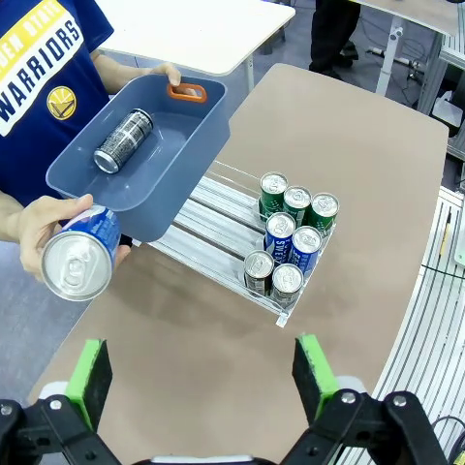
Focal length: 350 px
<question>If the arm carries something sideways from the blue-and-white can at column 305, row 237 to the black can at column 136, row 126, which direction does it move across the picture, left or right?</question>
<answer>left</answer>
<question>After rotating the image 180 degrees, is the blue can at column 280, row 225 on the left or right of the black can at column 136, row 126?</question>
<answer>left</answer>
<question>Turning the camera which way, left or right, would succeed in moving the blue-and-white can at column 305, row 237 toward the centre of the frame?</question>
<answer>right</answer>
